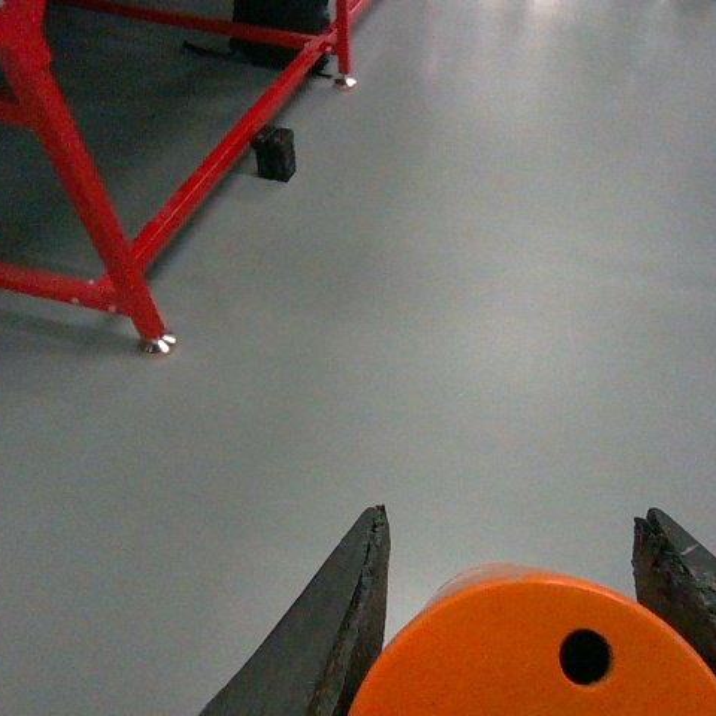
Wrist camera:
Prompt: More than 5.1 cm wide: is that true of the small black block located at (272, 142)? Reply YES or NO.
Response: YES

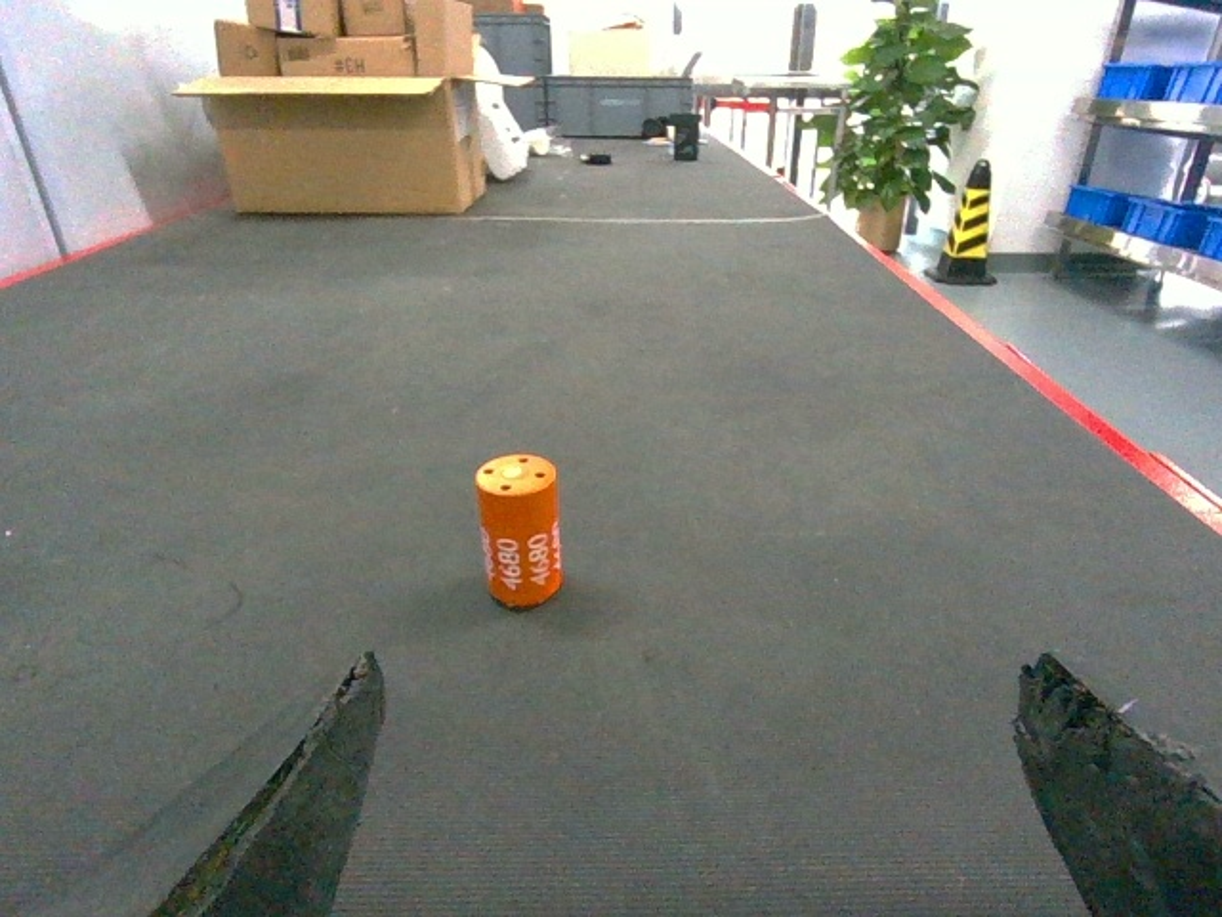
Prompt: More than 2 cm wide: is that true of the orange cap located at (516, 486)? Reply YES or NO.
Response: YES

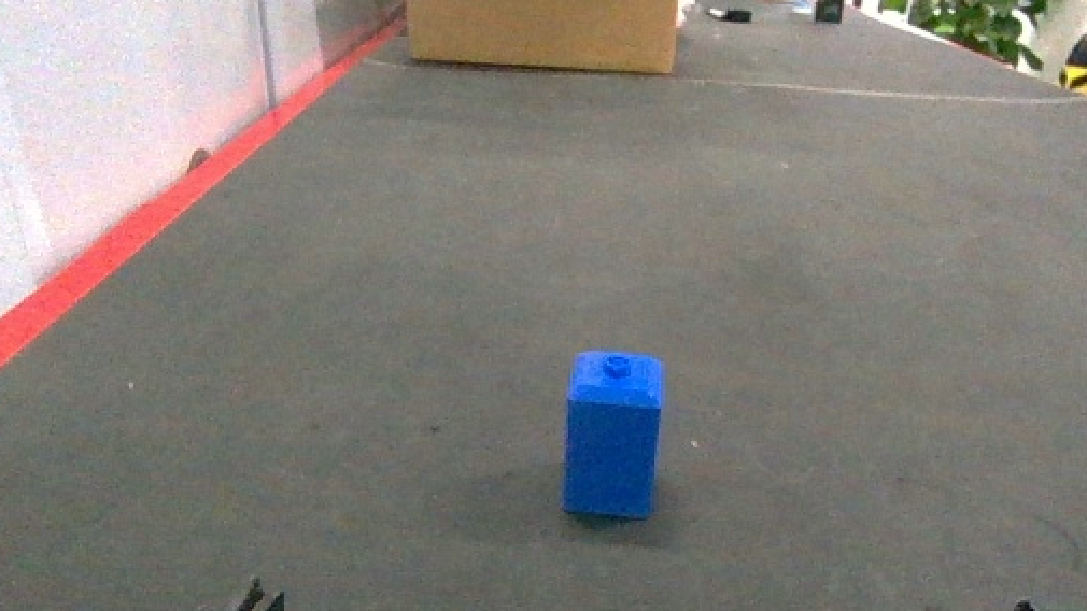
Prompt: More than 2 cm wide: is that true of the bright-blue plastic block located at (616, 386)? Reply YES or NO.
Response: YES

